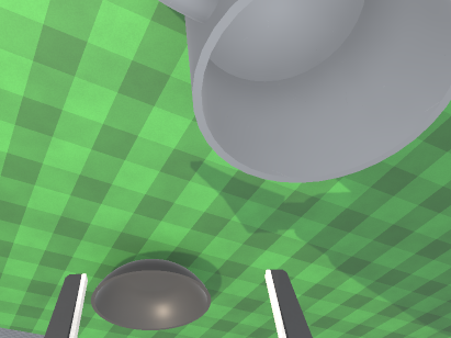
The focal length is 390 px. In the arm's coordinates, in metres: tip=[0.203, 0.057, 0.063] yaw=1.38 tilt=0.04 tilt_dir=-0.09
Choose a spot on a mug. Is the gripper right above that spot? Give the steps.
Mug: pixel (307, 37)
Going straight down, the gripper lands at: (172, 103)
Offset right in the image: about 0.069 m
Offset up in the image: about 0.041 m
Image right, in the arm's axes = (cos(yaw), sin(yaw)) = (cos(1.38), sin(1.38)) = (0.190, 0.982)
Image up, in the arm's axes = (-sin(yaw), cos(yaw)) = (-0.982, 0.190)
Move = offset right * image right + offset up * image up = 0.069 * (0.190, 0.982) + 0.041 * (-0.982, 0.190) = (-0.027, 0.076) m
Target = tip + move = (0.203, 0.057) + (-0.027, 0.076) = (0.176, 0.133) m
Length of the move = sqrt((-0.027)^2 + 0.076^2) = 0.081 m
Lined up (within 0.02 m)? 0.081 >= 0.02, so no
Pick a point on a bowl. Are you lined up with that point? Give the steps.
Bowl: pixel (150, 295)
Going straight down, the gripper lands at: (172, 103)
Offset right in the image: about -0.023 m
Offset up in the image: about -0.205 m
Image right, in the arm's axes = (cos(yaw), sin(yaw)) = (cos(1.38), sin(1.38)) = (0.190, 0.982)
Image up, in the arm's axes = (-sin(yaw), cos(yaw)) = (-0.982, 0.190)
Move = offset right * image right + offset up * image up = -0.023 * (0.190, 0.982) + (-0.205) * (-0.982, 0.190) = (0.197, -0.062) m
Target = tip + move = (0.203, 0.057) + (0.197, -0.062) = (0.400, -0.005) m
Length of the move = sqrt(0.197^2 + (-0.062)^2) = 0.207 m
Lined up (within 0.02 m)? 0.207 >= 0.02, so no
